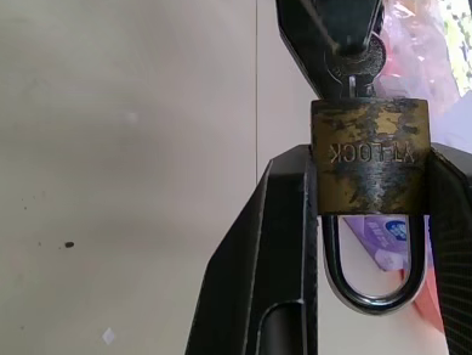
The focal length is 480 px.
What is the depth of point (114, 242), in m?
0.196
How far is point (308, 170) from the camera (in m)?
0.089
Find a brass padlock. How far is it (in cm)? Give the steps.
Location: (370, 141)
Edges: (371, 99), (371, 213)
Span in the image = 213 - 99 = 114 px
Real span ≈ 2.4 cm
Depth = focal length * real span / span in the image = 480 * 2.4 / 114 = 10.1 cm
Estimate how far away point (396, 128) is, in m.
0.100
